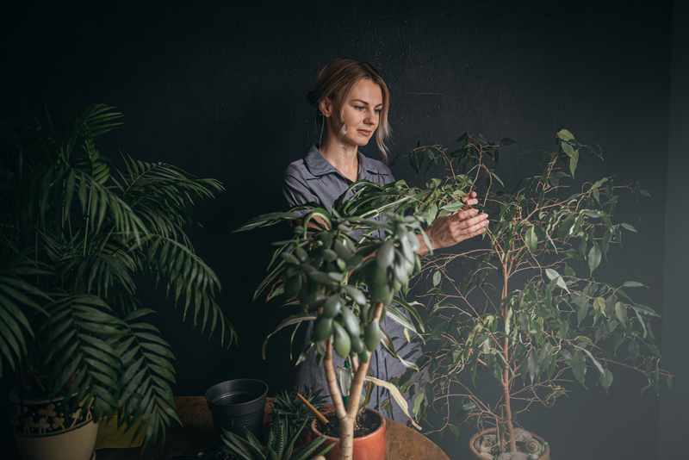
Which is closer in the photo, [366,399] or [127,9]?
[366,399]

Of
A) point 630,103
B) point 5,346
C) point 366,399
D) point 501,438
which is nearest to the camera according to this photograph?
point 5,346

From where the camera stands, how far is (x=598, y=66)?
5.49ft

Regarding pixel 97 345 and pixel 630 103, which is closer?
pixel 97 345

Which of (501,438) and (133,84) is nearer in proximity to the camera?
(501,438)

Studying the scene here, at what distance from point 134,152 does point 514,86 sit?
172 centimetres

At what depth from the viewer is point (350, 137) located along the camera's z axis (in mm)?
1491

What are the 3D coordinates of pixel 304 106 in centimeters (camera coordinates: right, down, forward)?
(-18, -55, 176)

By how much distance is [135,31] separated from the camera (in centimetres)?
173

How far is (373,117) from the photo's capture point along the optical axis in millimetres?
1490

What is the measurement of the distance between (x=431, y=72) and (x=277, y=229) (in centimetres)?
98

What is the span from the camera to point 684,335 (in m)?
1.55

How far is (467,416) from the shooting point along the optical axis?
1.63m

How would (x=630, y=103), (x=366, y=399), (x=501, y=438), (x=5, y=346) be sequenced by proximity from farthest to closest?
(x=630, y=103) → (x=501, y=438) → (x=366, y=399) → (x=5, y=346)

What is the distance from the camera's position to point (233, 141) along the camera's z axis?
1786 millimetres

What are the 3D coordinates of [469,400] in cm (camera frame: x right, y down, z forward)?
(57, 78, 180)

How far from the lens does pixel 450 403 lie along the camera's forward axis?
6.10ft

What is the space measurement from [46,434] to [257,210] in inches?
43.8

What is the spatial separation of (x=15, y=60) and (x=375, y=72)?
1.58m

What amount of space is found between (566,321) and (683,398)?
0.94 meters

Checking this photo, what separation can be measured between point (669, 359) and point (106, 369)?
77.5 inches

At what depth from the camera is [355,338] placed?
0.58 m

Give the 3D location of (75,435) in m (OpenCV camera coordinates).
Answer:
(-0.63, 0.48, 0.92)
